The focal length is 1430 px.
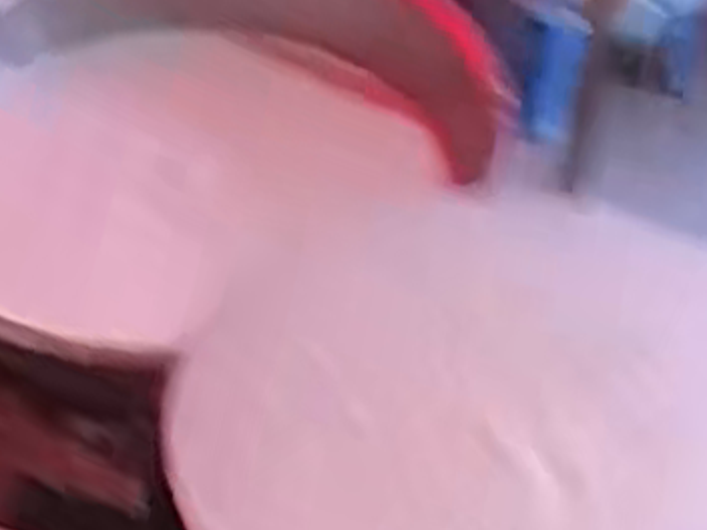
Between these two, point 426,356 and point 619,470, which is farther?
point 426,356

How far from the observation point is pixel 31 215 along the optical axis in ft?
3.732

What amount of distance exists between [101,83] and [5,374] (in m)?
0.333

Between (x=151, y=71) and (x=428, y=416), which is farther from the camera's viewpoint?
(x=151, y=71)

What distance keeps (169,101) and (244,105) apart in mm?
74

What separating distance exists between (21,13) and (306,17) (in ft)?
0.896

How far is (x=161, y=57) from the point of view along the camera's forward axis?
4.292 feet

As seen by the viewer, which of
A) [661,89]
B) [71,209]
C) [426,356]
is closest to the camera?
[426,356]

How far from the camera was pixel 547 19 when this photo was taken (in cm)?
210.2

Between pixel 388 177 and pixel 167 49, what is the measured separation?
29.1 centimetres

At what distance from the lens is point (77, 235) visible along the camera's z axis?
1.116 metres

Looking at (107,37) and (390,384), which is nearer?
(390,384)

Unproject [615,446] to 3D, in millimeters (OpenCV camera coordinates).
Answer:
(136, 94, 741)

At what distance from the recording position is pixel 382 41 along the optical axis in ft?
4.156

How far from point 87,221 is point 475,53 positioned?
1.204 feet

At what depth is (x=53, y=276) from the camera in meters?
1.077

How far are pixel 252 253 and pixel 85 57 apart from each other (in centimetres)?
40.4

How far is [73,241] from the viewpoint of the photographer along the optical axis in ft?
3.645

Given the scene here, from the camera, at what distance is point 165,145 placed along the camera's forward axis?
121.5cm

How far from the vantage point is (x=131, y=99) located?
1.267m

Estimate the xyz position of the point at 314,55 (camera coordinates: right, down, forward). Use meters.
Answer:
(-0.036, -0.191, 1.300)

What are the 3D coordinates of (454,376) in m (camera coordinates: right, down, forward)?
(0.056, 0.061, 0.783)

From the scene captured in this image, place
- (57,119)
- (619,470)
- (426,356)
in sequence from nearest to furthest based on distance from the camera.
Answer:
(619,470) → (426,356) → (57,119)
